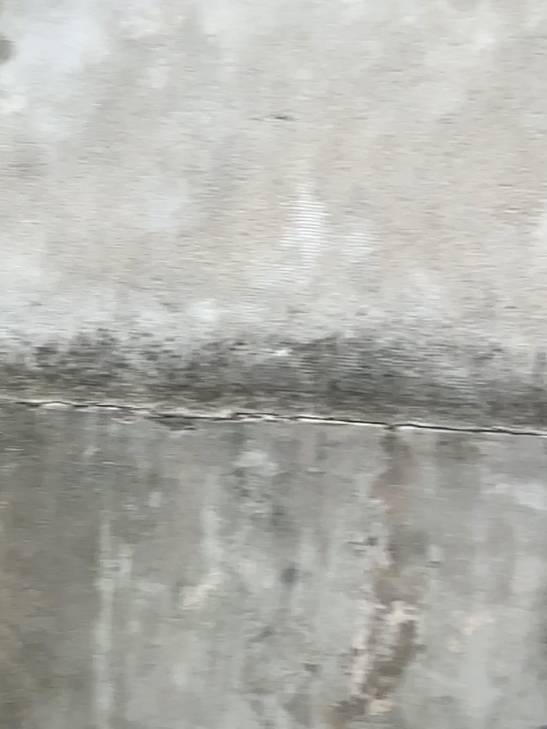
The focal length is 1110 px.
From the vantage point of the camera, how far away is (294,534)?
1449 millimetres

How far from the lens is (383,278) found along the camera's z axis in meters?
1.48

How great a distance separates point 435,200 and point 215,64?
0.34 m

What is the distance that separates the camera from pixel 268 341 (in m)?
1.47

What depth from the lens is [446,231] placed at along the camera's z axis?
1481 millimetres

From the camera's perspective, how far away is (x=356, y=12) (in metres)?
1.49

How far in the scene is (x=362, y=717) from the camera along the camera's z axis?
4.75 feet

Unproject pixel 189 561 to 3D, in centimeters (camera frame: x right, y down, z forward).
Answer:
(-11, 26, 145)

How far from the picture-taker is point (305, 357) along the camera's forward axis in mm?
1470

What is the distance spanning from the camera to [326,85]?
1486 millimetres

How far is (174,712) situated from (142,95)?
0.82 metres

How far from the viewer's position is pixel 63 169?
1.49 metres

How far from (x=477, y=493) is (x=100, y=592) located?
1.68ft

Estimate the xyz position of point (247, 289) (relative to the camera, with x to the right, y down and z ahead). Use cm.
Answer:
(-3, -10, 148)

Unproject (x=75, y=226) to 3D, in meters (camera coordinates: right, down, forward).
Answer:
(-0.26, -0.18, 1.49)

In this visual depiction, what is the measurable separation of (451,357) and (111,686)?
0.63m
